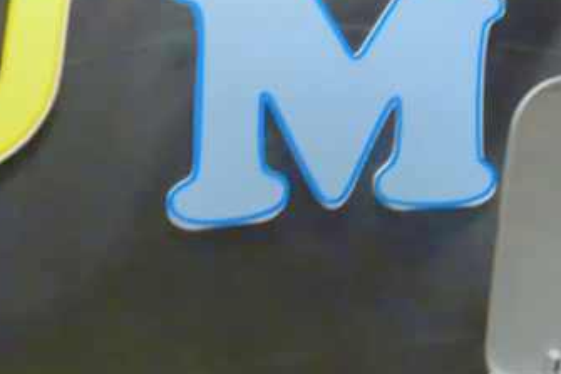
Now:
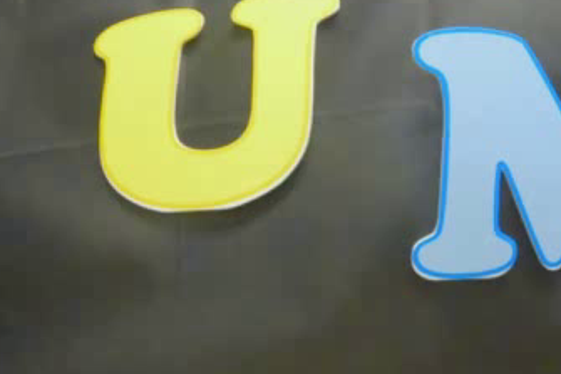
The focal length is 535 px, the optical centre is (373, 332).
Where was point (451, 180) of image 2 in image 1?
[206, 115]
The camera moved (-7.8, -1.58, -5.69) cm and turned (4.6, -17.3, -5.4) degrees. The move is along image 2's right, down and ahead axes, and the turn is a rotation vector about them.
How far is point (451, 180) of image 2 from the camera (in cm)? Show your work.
Match in image 1: (206, 115)
Lens distortion: too large to triangulate
Depth by eye ≈ 58.1 cm
